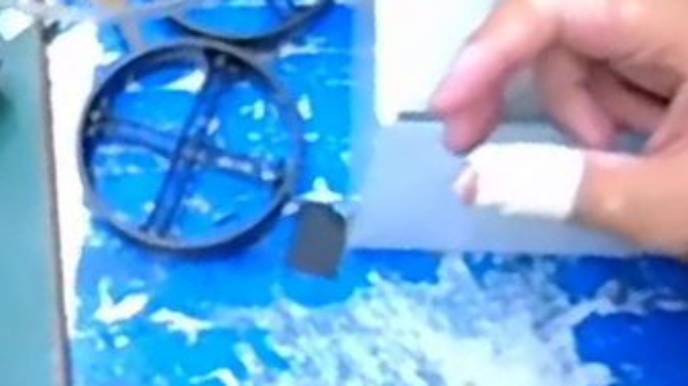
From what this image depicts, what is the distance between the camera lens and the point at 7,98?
57.9 centimetres

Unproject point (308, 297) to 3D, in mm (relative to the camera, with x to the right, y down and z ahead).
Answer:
(-16, 46, 571)

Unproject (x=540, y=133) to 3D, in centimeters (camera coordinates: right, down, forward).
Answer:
(6.4, -2.0, 43.3)

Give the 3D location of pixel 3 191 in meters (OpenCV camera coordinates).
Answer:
(-0.153, 0.000, 0.574)

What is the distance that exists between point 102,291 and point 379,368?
0.409ft

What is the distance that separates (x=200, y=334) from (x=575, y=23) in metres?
0.252

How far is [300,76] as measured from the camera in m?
0.608

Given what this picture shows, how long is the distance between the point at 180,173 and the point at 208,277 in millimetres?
49

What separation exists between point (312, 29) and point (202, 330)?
0.155 meters

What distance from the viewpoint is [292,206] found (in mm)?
584

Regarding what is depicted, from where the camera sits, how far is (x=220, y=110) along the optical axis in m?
0.596

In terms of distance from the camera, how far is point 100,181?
0.583 meters

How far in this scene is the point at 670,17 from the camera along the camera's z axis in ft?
1.215

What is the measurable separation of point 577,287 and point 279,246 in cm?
13.1

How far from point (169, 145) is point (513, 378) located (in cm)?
18.3

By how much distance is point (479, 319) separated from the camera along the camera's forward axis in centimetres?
57.5

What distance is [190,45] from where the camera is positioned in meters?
0.591

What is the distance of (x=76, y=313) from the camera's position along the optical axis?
1.822ft
